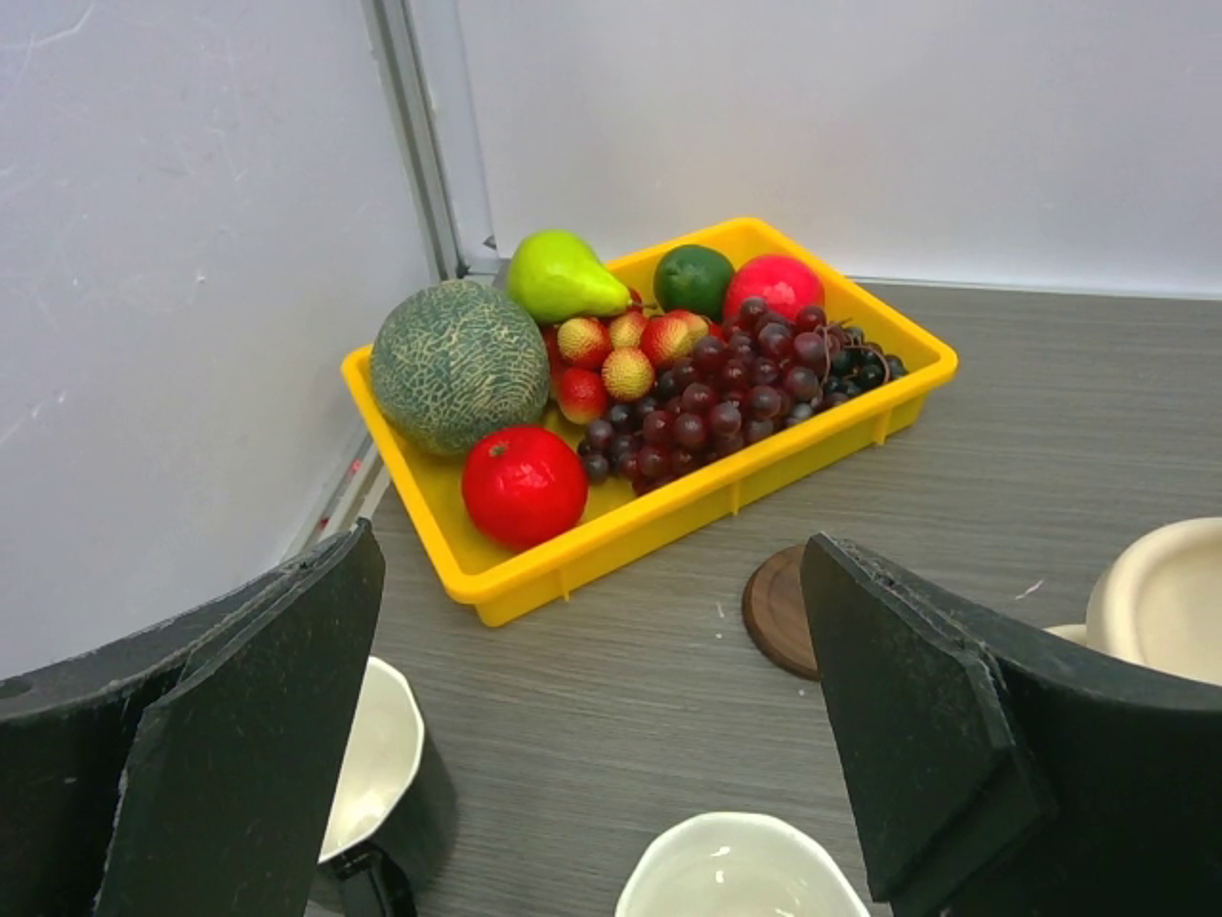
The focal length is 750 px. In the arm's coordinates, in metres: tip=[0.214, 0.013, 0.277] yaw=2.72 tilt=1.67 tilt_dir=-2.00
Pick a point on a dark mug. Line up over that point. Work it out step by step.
Dark mug: at (392, 826)
Spot straight below the gripper: below the picture
Offset right in the picture ≈ -0.089 m
Offset up in the picture ≈ 0.012 m
Picture right, in the arm's axes = (cos(yaw), sin(yaw)) = (cos(2.72), sin(2.72)) = (-0.912, 0.409)
Picture up, in the arm's axes = (-sin(yaw), cos(yaw)) = (-0.409, -0.912)
Move = offset right * picture right + offset up * picture up = -0.089 * (-0.912, 0.409) + 0.012 * (-0.409, -0.912) = (0.076, -0.047) m
New position = tip + move = (0.214, 0.013) + (0.076, -0.047) = (0.290, -0.034) m
Distance to move = sqrt(0.076^2 + (-0.047)^2) = 0.089 m
Lined up already (within 0.02 m)? 0.089 >= 0.02, so no
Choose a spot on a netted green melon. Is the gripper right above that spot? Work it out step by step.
Netted green melon: at (461, 354)
Spot straight below the gripper: below the picture
Offset right in the picture ≈ -0.095 m
Offset up in the picture ≈ 0.283 m
Picture right, in the arm's axes = (cos(yaw), sin(yaw)) = (cos(2.72), sin(2.72)) = (-0.912, 0.409)
Picture up, in the arm's axes = (-sin(yaw), cos(yaw)) = (-0.409, -0.912)
Move = offset right * picture right + offset up * picture up = -0.095 * (-0.912, 0.409) + 0.283 * (-0.409, -0.912) = (-0.029, -0.297) m
New position = tip + move = (0.214, 0.013) + (-0.029, -0.297) = (0.185, -0.284) m
Distance to move = sqrt((-0.029)^2 + (-0.297)^2) = 0.298 m
Lined up (within 0.02 m)? 0.298 >= 0.02, so no
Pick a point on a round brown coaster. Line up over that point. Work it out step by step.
Round brown coaster: at (774, 612)
Spot straight below the gripper: below the picture
Offset right in the picture ≈ 0.084 m
Offset up in the picture ≈ 0.153 m
Picture right, in the arm's axes = (cos(yaw), sin(yaw)) = (cos(2.72), sin(2.72)) = (-0.912, 0.409)
Picture up, in the arm's axes = (-sin(yaw), cos(yaw)) = (-0.409, -0.912)
Move = offset right * picture right + offset up * picture up = 0.084 * (-0.912, 0.409) + 0.153 * (-0.409, -0.912) = (-0.139, -0.105) m
New position = tip + move = (0.214, 0.013) + (-0.139, -0.105) = (0.075, -0.092) m
Distance to move = sqrt((-0.139)^2 + (-0.105)^2) = 0.174 m
Lined up already (within 0.02 m)? 0.174 >= 0.02, so no
